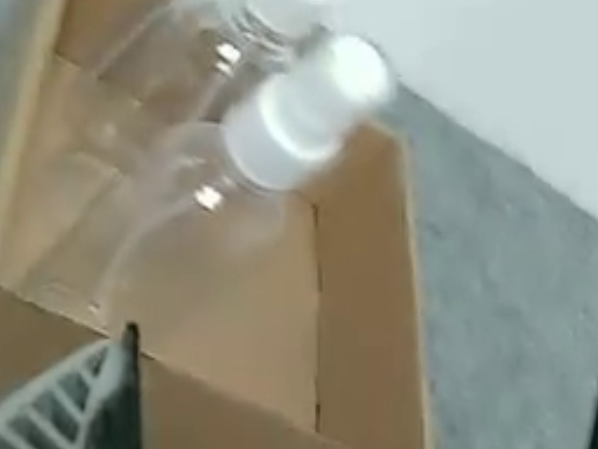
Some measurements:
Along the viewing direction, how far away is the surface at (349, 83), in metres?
About 0.224 m.

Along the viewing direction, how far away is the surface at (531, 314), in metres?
About 0.522 m.

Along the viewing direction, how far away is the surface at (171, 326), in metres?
About 0.351 m.

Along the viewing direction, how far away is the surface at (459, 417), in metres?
About 0.429 m.

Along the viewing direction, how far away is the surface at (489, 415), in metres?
About 0.446 m.

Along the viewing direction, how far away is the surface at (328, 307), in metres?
About 0.411 m.

